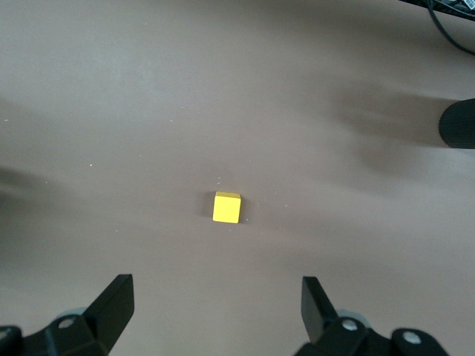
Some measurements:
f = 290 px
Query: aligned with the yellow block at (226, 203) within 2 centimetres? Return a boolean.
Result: false
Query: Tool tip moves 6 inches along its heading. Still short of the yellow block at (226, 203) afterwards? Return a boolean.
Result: true
